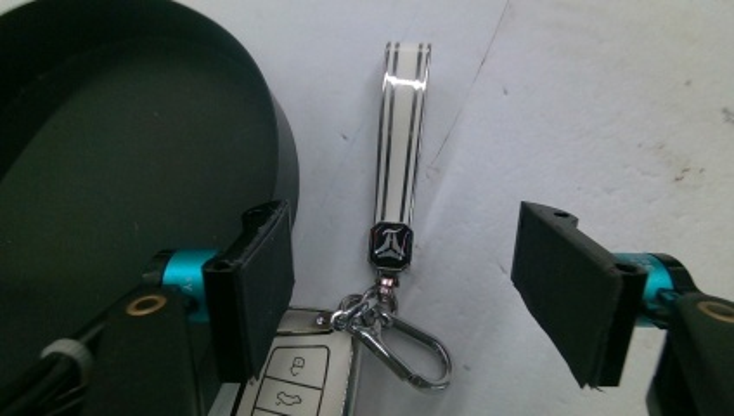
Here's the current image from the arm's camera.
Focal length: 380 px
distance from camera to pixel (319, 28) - 17.4 centimeters.
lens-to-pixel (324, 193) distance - 15.6 centimeters.
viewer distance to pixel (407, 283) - 14.6 centimeters.
